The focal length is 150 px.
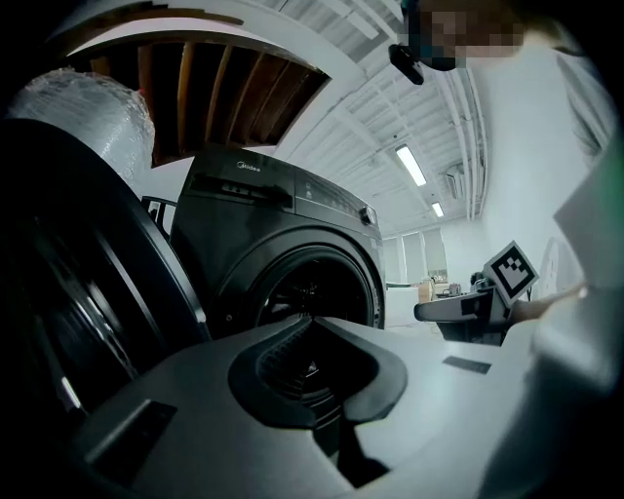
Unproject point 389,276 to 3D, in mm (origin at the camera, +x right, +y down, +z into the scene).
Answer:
(3366, 1201, 5729)

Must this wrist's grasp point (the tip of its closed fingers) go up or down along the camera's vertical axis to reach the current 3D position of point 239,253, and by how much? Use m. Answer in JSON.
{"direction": "up", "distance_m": 0.044}

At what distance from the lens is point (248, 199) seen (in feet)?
0.786

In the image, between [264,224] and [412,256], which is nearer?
[264,224]

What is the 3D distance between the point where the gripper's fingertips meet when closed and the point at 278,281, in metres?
0.153

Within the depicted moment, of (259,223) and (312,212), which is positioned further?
(312,212)

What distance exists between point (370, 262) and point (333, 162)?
2582 millimetres

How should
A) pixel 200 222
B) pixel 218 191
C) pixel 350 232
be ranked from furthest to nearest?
pixel 350 232 > pixel 218 191 > pixel 200 222

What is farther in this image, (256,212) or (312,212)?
(312,212)

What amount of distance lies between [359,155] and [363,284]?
258.7cm

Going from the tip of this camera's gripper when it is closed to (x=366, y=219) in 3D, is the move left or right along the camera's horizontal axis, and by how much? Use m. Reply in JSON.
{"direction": "right", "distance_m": 0.173}

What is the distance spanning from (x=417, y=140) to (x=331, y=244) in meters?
2.731

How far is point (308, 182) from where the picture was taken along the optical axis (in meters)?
0.328

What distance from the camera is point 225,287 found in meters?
0.199

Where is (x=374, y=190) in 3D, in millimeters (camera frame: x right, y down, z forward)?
(1552, -1371, 3219)

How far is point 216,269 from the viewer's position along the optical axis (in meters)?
0.195

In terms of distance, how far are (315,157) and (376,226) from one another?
2.366 meters

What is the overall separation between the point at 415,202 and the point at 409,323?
123.62 inches

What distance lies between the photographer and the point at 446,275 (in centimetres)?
416.7

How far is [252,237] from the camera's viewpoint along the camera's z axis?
0.232 m

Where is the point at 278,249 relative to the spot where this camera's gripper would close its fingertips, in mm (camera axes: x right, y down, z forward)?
(-64, -50, 151)

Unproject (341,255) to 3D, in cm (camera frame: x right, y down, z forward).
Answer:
(8.0, 2.0, 36.1)

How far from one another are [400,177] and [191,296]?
338.0cm

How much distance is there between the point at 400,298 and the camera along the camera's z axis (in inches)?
105.32

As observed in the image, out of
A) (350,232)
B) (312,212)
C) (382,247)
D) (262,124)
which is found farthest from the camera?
(262,124)

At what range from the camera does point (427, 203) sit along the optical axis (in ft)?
11.166

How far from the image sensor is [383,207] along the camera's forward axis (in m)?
3.981
